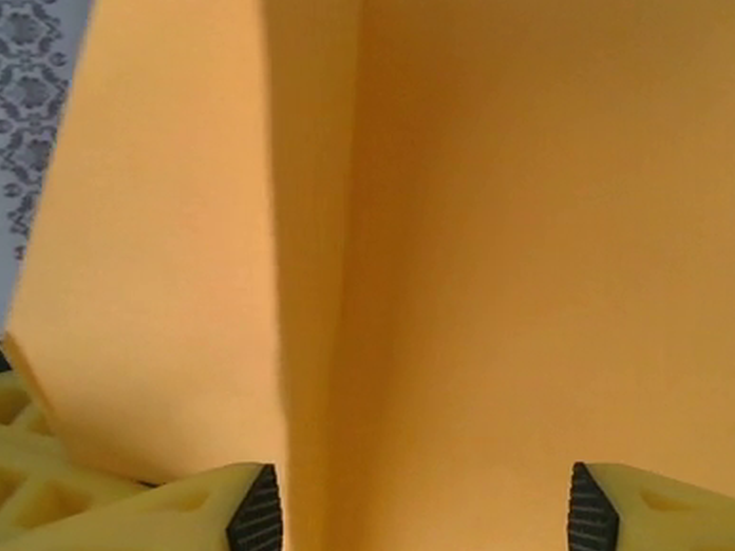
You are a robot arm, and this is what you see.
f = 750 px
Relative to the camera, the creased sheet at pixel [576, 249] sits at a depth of 0.16 metres.
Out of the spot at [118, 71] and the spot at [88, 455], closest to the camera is the spot at [118, 71].
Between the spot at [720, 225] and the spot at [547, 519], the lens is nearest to the spot at [720, 225].
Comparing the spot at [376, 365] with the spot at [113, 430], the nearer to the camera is the spot at [113, 430].
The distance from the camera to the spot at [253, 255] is 0.12 metres.
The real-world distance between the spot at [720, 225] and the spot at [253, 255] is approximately 0.09 metres.
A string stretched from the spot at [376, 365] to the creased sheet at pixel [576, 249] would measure 0.05 metres.
